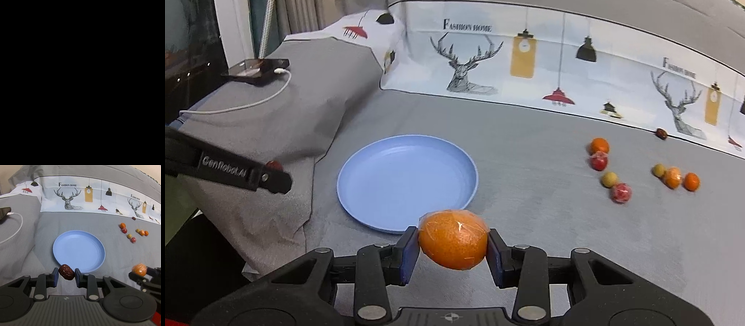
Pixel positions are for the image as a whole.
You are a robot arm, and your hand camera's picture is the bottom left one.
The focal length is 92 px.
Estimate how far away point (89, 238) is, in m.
0.391
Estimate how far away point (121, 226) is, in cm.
46.4
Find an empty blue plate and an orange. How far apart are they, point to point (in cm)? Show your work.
Empty blue plate: at (79, 250), depth ≈ 35.6 cm
Orange: at (140, 269), depth ≈ 14.8 cm
Difference across the image ≈ 11.5 cm
Depth difference = 35.6 - 14.8 = 20.8 cm
Straight-line distance = √(difference across the image² + depth difference²) = √(11.5² + 20.8²) = 23.8 cm
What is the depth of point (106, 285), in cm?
7.7
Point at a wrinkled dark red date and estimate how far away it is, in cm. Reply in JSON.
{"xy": [66, 272], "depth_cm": 13.9}
